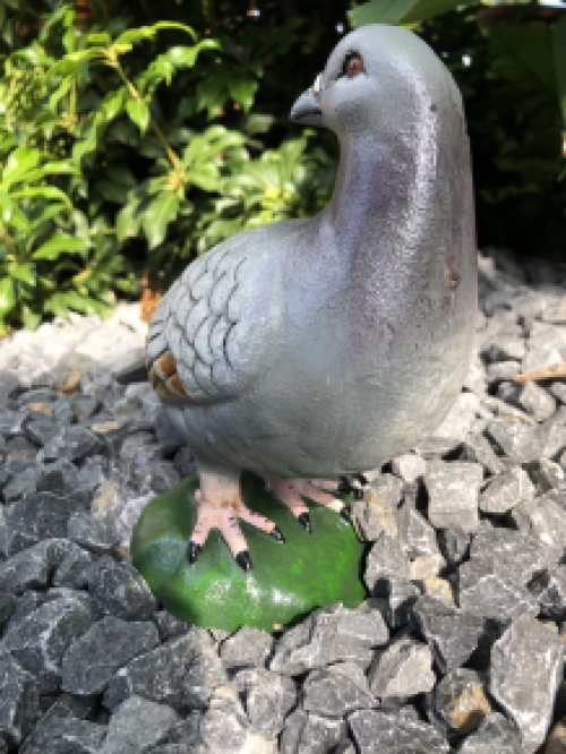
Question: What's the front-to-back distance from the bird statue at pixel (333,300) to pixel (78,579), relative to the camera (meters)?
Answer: approximately 0.108 m

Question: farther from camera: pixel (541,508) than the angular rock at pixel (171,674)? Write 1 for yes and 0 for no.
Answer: 1

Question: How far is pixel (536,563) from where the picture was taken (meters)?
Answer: approximately 0.479 m

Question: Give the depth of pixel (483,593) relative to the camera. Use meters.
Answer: approximately 0.462 m

